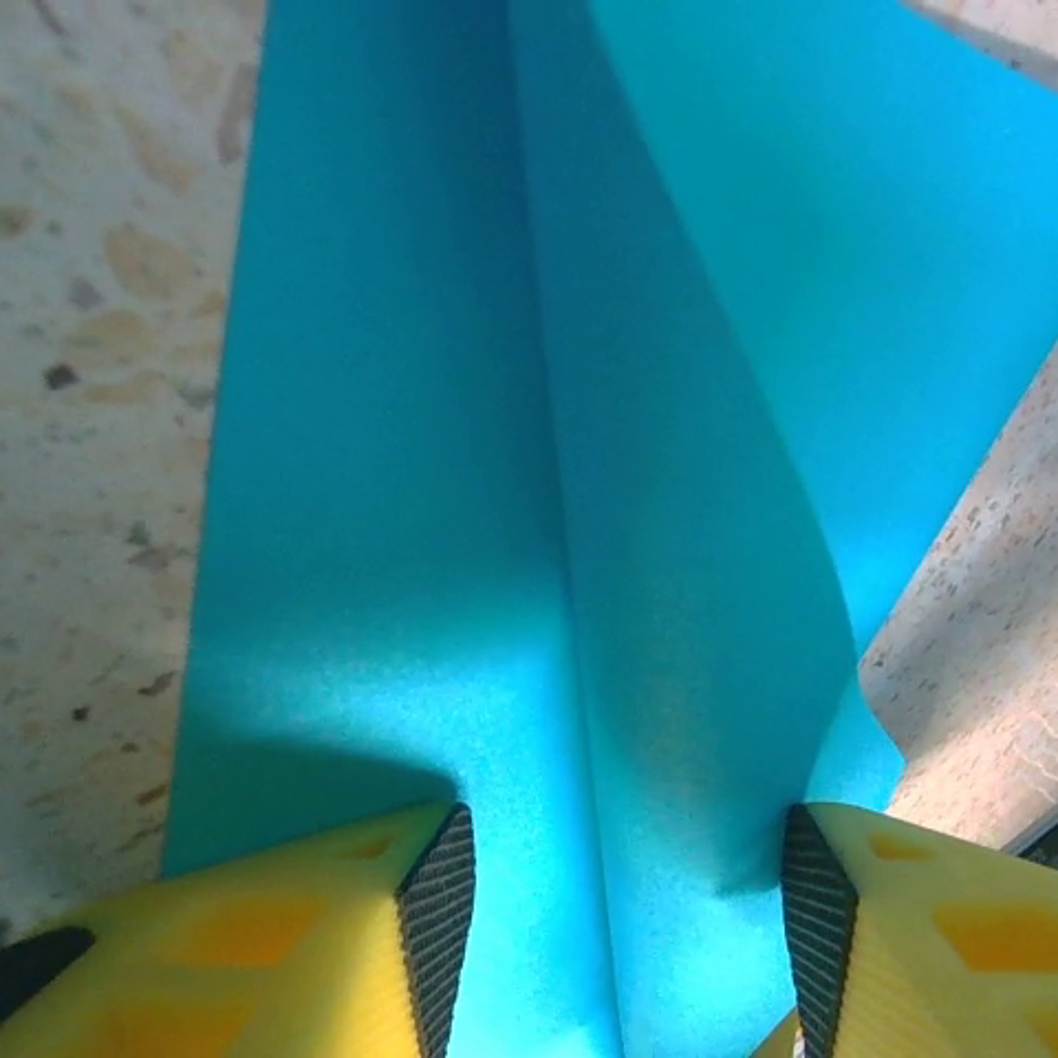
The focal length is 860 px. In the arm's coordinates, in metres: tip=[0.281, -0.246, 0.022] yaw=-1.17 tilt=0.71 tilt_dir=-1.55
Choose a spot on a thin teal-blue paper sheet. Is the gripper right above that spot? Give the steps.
Thin teal-blue paper sheet: at (644, 314)
Where the gripper would land: (565, 774)
Error right in the picture ~ 0.011 m
Error up in the picture ~ 0.054 m
Picture right, in the arm's axes = (cos(yaw), sin(yaw)) = (cos(-1.17), sin(-1.17)) = (0.390, -0.921)
Picture up, in the arm's axes = (-sin(yaw), cos(yaw)) = (0.921, 0.390)
Move = error right * picture right + error up * picture up = 0.011 * (0.390, -0.921) + 0.054 * (0.921, 0.390) = (0.054, 0.011) m
New position = tip + move = (0.281, -0.246) + (0.054, 0.011) = (0.335, -0.235) m
Length of the move = sqrt(0.054**2 + 0.011**2) = 0.055 m
Lined up (within 0.02 m)? 0.055 >= 0.02, so no
